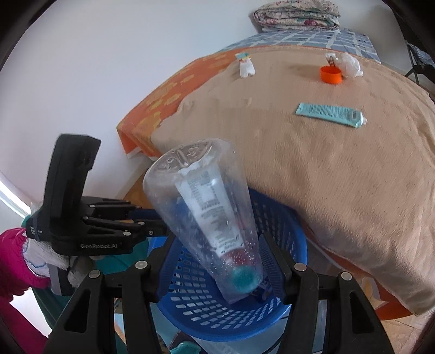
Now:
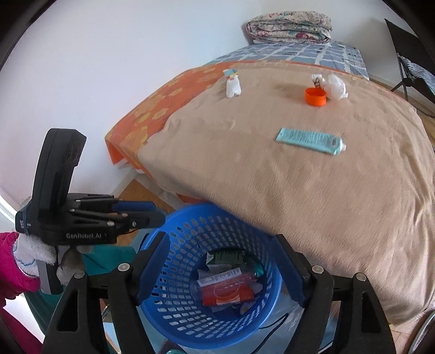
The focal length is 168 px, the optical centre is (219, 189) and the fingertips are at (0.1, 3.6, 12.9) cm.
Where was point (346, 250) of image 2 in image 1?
[376, 226]
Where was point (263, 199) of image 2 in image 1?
[287, 172]
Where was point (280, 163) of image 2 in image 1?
[301, 136]
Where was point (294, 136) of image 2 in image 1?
[314, 110]
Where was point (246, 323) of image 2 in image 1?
[265, 312]
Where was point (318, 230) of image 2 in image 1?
[346, 203]
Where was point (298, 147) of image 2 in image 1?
[319, 120]
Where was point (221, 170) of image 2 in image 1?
[240, 145]
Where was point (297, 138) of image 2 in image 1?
[316, 111]
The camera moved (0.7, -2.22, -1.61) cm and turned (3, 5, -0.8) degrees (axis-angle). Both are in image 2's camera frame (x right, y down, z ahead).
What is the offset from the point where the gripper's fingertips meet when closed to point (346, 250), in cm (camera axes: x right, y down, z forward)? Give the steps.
Match in image 1: (376, 226)
Lens distortion: too large to triangulate
Estimated depth ≈ 13.8 cm
Right of the camera ≈ 14.2 cm
Down from the camera ≈ 6.8 cm
From the fingertips = (right, down, depth) − fingertips = (14.2, 6.8, 13.8) − (0.1, 3.6, 12.9) = (14.1, 3.2, 0.9) cm
Between the fingers? no
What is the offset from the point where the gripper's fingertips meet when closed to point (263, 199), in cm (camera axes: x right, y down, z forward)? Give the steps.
Match in image 1: (287, 172)
Lens distortion: too large to triangulate
Estimated depth ≈ 20.5 cm
Right of the camera ≈ 5.5 cm
Down from the camera ≈ 1.3 cm
From the fingertips = (right, down, depth) − fingertips = (5.5, 1.3, 20.5) − (0.1, 3.6, 12.9) = (5.4, -2.3, 7.6) cm
Between the fingers? no
